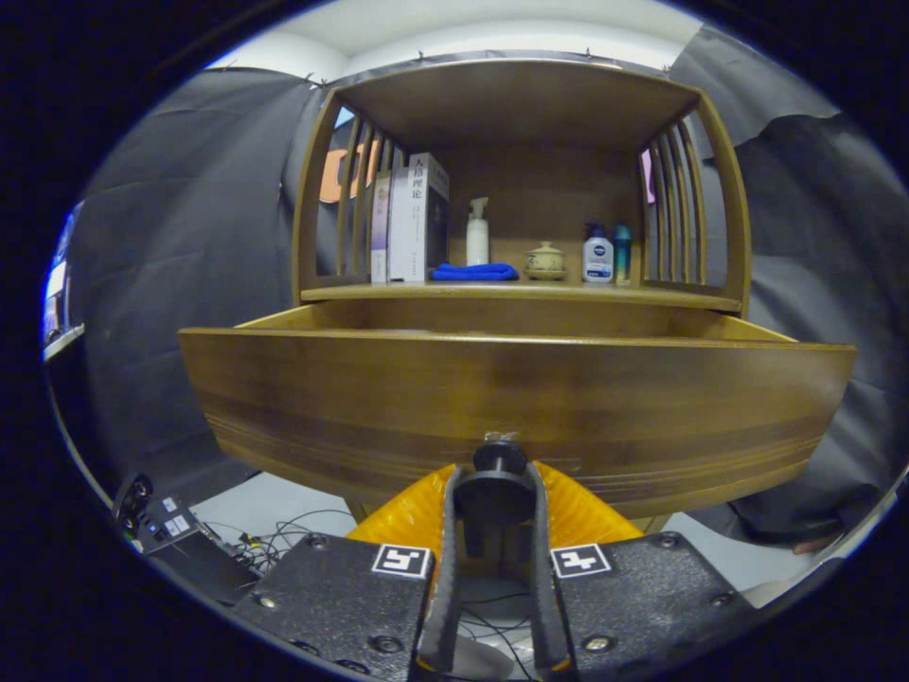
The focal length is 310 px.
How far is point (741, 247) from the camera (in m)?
0.251
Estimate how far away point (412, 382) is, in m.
0.136
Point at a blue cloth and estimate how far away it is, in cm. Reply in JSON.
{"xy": [497, 271], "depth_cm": 48.9}
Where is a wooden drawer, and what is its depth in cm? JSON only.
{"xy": [662, 399], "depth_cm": 13.2}
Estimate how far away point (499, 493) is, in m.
0.105
